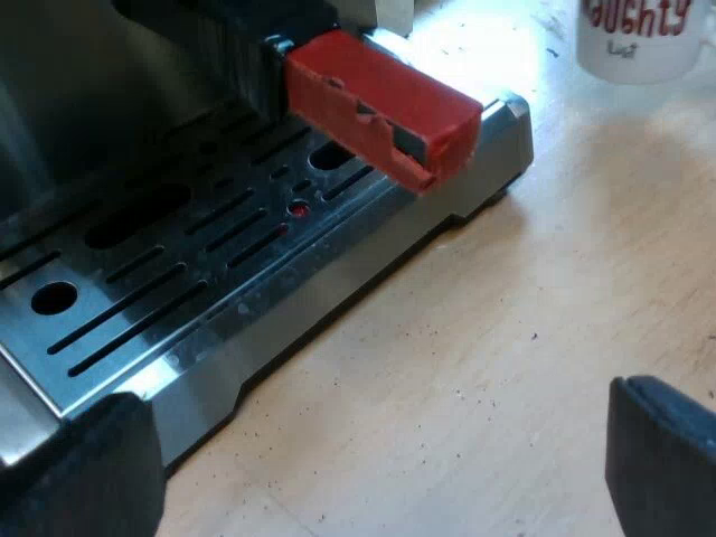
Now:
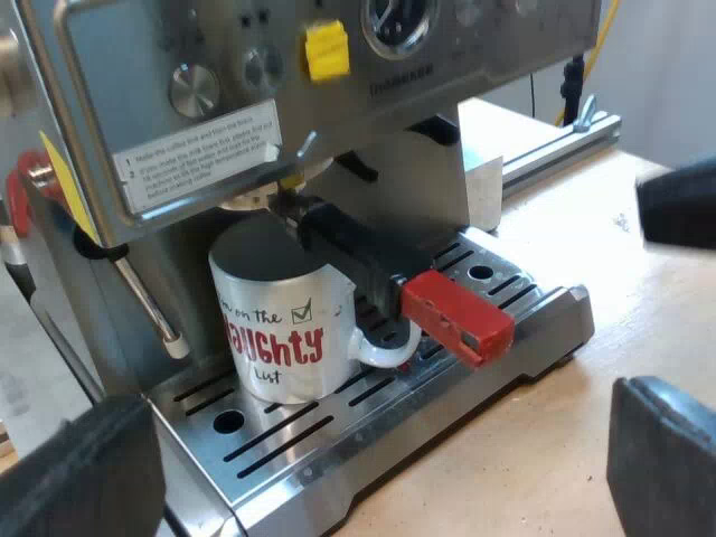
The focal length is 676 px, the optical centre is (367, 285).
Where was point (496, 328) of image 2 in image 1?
[454, 120]
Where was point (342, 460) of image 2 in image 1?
[222, 340]
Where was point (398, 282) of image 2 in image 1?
[279, 48]
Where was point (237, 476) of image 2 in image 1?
[69, 373]
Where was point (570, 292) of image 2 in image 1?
[507, 106]
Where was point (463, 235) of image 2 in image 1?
[370, 38]
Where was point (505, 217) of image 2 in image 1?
[417, 24]
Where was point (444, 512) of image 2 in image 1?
[360, 392]
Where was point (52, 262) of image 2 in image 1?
out of view
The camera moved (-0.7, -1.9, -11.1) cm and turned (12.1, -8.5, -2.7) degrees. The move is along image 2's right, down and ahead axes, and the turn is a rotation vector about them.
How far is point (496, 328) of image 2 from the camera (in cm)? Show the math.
Same point in image 1: (454, 120)
Lens distortion: small
With the camera's turn undone = (454, 120) rotated by (-12.1, 8.5, 2.7) degrees = (559, 270)
Shift in x = 559 - 496 = 63 px
Pixels from centre = 559 - 367 = 192 px
Depth = (focal length × move right - pixels from centre × move ahead) / shift = (676 × (-0.7) - 192 × (-11.1)) / 63 = (-473.2 - (-2131.2)) / 63 = 1658 / 63 = 26.3 cm
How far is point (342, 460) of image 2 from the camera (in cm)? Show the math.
Same point in image 1: (222, 340)
Lens distortion: small
With the camera's turn undone = (222, 340) rotated by (-12.1, 8.5, 2.7) degrees = (315, 481)
Shift in x = 315 - 342 = -27 px
Pixels from centre = 315 - 367 = -52 px
Depth = (focal length × move right - pixels from centre × move ahead) / shift = (676 × (-0.7) - (-52) × (-11.1)) / (-27) = (-473.2 - 577.2) / (-27) = -1050.4 / (-27) = 38.9 cm
